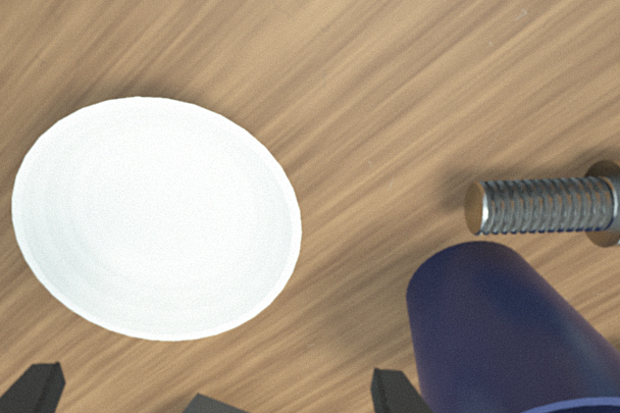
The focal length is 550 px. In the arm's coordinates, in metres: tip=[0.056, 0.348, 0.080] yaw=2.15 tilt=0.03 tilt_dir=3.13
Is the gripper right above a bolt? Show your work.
Bolt: at (580, 204)
Where the gripper would land: (230, 188)
Gap right in the picture ≈ 0.119 m
Gap up in the picture ≈ 0.005 m, ignoring height (the point only appears below the landing spot because of the viewpoint)
Picture right, in the arm's axes = (cos(yaw), sin(yaw)) = (cos(2.15), sin(2.15)) = (-0.547, 0.837)
Picture up, in the arm's axes = (-sin(yaw), cos(yaw)) = (-0.837, -0.547)
Move = gap right × picture right + gap up × picture up = 0.119 × (-0.547, 0.837) + 0.005 × (-0.837, -0.547) = (-0.069, 0.097) m
Target = tip + move = (0.056, 0.348) + (-0.069, 0.097) = (-0.013, 0.445) m
Length of the move = √((-0.069)² + 0.097²) = 0.119 m
Lined up (within 0.02 m)? 0.119 ≥ 0.02, so no
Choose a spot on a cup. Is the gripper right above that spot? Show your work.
Cup: at (526, 367)
Where the gripper would land: (230, 188)
Gap right in the picture ≈ 0.086 m
Gap up in the picture ≈ -0.019 m
Picture right, in the arm's axes = (cos(yaw), sin(yaw)) = (cos(2.15), sin(2.15)) = (-0.547, 0.837)
Picture up, in the arm's axes = (-sin(yaw), cos(yaw)) = (-0.837, -0.547)
Move = gap right × picture right + gap up × picture up = 0.086 × (-0.547, 0.837) + (-0.019) × (-0.837, -0.547) = (-0.031, 0.082) m
Target = tip + move = (0.056, 0.348) + (-0.031, 0.082) = (0.025, 0.430) m
Length of the move = √((-0.031)² + 0.082²) = 0.088 m
Lined up (within 0.02 m)? 0.088 ≥ 0.02, so no
